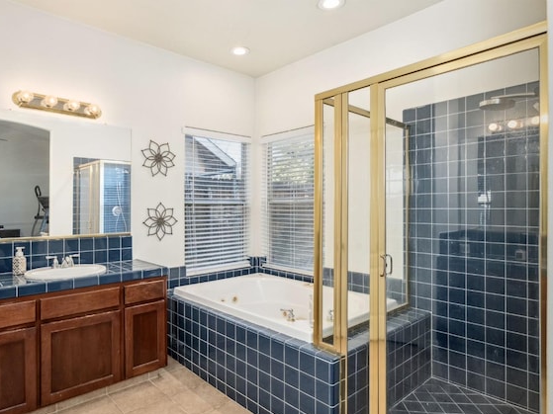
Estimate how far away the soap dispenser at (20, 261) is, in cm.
255.7
